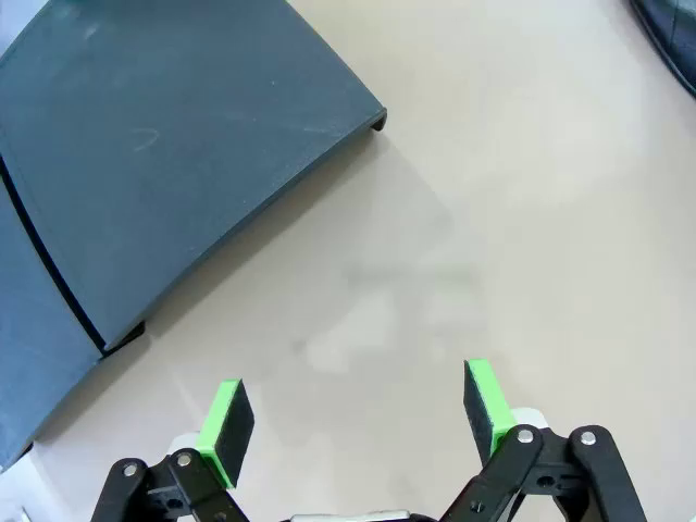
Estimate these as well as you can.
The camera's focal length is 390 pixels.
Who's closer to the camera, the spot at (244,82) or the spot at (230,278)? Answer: the spot at (244,82)
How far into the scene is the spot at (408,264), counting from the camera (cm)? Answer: 24.5 centimeters
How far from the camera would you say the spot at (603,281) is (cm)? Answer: 22.3 centimeters
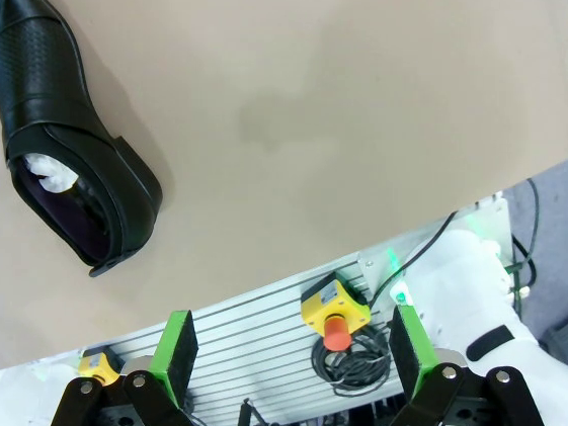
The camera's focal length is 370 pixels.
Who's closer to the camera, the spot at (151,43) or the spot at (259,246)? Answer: the spot at (151,43)
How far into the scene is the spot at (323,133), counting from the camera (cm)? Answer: 29.3 centimeters
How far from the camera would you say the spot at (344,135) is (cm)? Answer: 29.4 centimeters
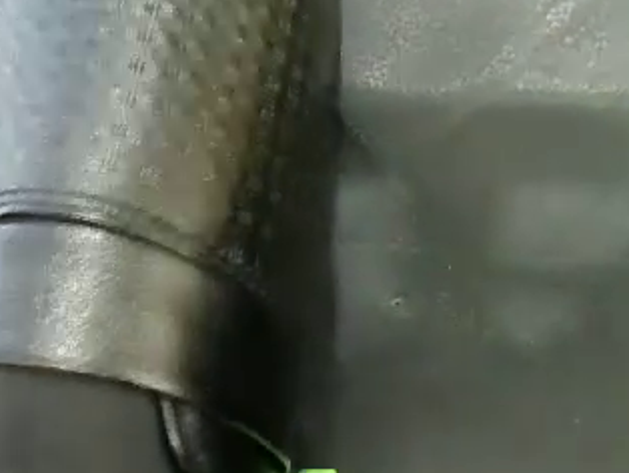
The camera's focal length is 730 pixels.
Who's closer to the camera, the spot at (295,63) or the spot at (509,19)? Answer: the spot at (295,63)
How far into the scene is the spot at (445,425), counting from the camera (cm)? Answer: 18.1 centimeters
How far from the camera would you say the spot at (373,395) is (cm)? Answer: 18.5 centimeters
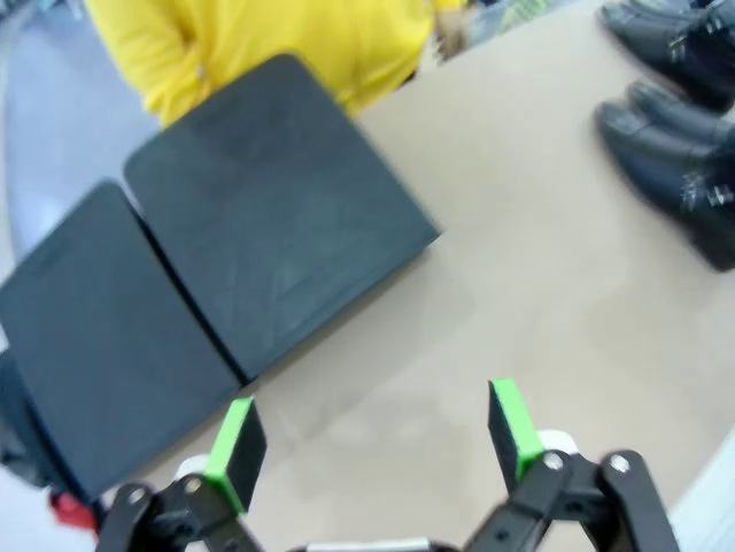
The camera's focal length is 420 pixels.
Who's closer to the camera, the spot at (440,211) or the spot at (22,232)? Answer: the spot at (440,211)
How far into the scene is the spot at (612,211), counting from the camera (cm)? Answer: 42.5 centimeters
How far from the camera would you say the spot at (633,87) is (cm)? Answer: 44.5 centimeters
